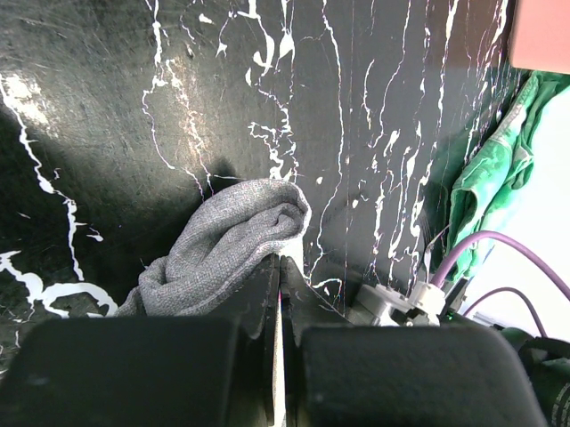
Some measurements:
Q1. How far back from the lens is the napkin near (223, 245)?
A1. 13 cm.

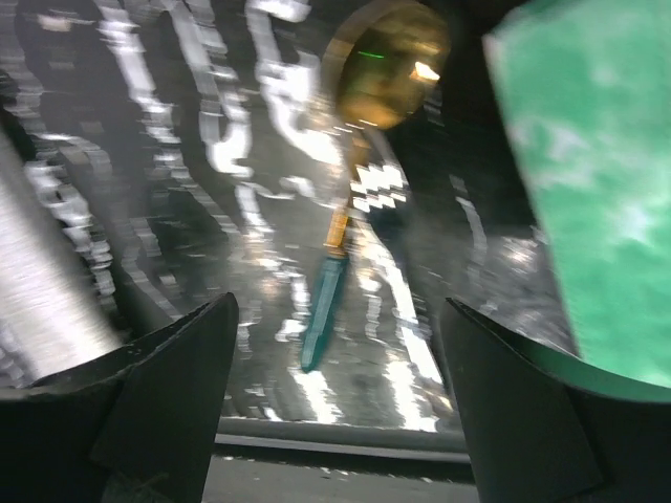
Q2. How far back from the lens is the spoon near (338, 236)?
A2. 20 cm.

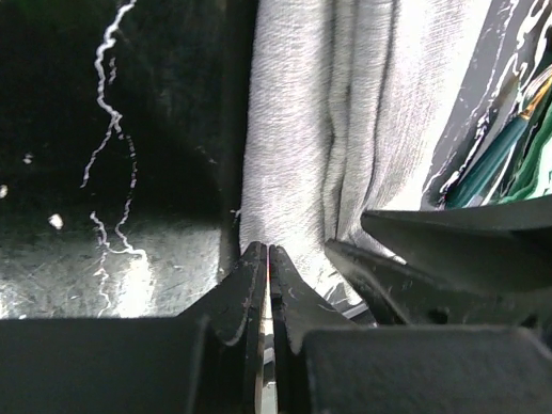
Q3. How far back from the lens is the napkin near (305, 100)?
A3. 13 cm.

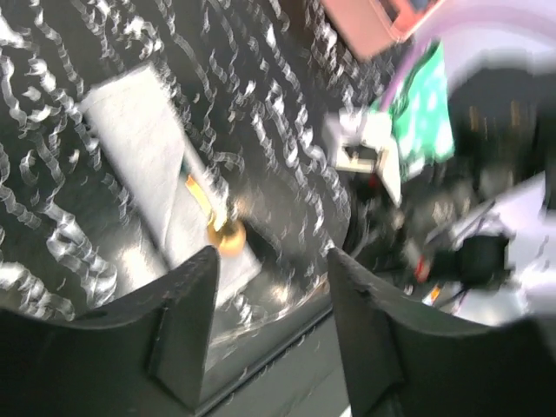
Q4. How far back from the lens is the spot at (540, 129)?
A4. 20 cm.

